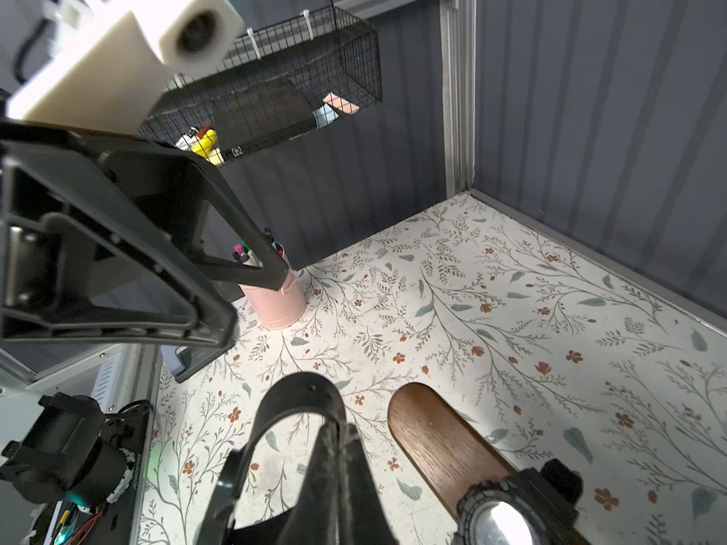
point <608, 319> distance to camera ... 425mm
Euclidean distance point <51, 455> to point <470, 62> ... 833mm
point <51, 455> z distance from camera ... 295mm
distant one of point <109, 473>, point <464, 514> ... point <109, 473>
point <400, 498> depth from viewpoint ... 327mm
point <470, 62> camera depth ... 608mm
